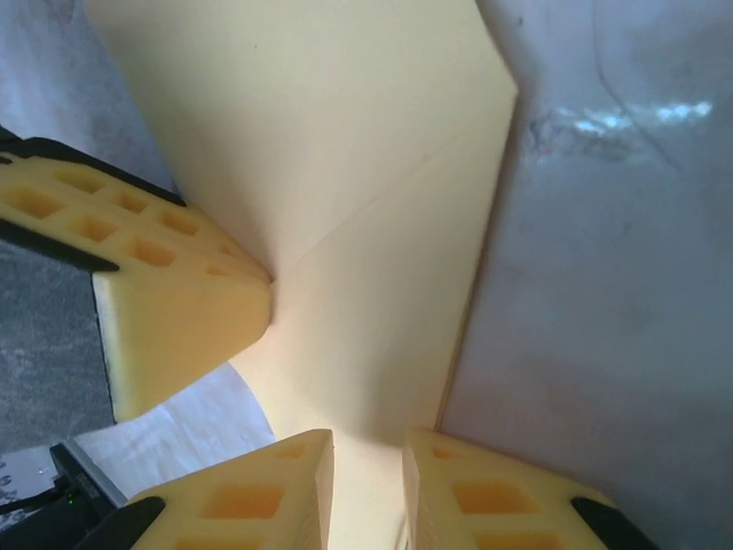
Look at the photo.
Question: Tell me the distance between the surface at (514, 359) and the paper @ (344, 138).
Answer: 49 millimetres

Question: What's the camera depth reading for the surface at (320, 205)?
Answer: 92 millimetres

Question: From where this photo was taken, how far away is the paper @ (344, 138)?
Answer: 82 millimetres

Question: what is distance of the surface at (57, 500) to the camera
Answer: 370 millimetres

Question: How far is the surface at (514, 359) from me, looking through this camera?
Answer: 72 millimetres

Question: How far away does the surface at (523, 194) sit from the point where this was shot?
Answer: 63 millimetres

